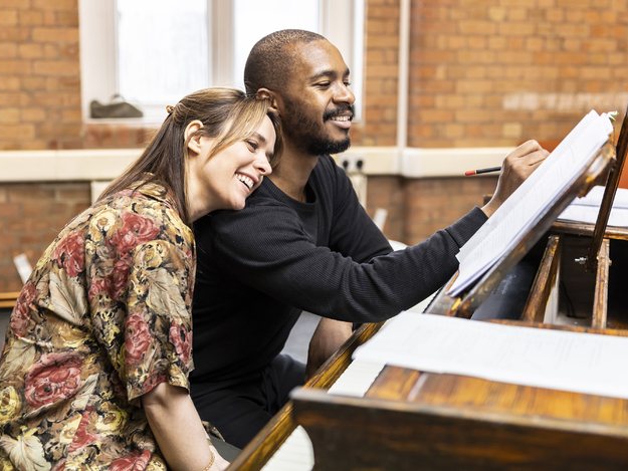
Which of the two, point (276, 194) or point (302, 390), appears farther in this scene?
point (276, 194)

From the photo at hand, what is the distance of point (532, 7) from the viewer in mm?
3835

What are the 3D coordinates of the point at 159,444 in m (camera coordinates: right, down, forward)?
(-0.26, 0.35, 1.11)

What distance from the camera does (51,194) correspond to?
3.50m

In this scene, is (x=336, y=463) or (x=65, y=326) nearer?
(x=336, y=463)

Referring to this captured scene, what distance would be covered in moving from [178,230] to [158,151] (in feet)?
0.84

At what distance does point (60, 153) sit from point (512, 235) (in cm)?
310

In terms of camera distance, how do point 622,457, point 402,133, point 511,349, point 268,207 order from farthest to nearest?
point 402,133 > point 268,207 > point 511,349 > point 622,457

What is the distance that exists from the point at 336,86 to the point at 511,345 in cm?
90

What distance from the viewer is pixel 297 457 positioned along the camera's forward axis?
95 cm

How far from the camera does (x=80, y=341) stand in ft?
3.62

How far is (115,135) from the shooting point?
11.6ft

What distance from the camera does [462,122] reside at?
3.88 metres

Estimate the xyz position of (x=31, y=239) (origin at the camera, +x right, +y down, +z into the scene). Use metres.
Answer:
(-1.50, 0.02, 3.52)

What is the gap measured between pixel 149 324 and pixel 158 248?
0.12 metres

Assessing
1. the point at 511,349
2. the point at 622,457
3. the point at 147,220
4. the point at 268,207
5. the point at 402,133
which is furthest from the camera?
the point at 402,133

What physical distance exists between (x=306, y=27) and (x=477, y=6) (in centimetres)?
101

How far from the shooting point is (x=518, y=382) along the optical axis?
667 mm

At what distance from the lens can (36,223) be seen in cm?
351

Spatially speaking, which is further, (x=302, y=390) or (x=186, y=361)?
(x=186, y=361)

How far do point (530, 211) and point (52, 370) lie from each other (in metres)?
0.80

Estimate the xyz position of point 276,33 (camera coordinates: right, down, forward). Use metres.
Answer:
(-0.09, -0.48, 1.54)

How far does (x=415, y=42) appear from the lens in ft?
12.4
